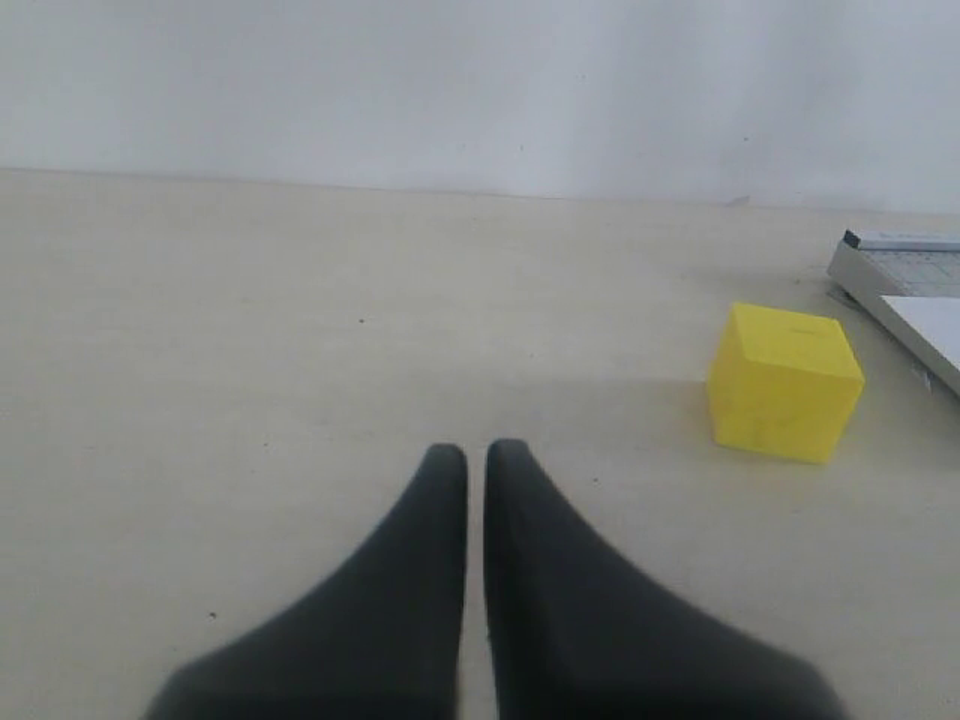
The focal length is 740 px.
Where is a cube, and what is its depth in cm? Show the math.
Position in the image: (783, 383)
Opposite edges: (709, 368), (859, 398)
Span in pixels = √((859 − 709)² + (398 − 368)²) = 153 px
Actual span ≈ 8.5 cm
Distance from the camera = focal length × actual span ÷ span in pixels = 740 × 8.5 ÷ 153 = 41.1 cm
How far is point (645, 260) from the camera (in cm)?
61.3
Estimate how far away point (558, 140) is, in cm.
68.2
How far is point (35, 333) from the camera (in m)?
0.43
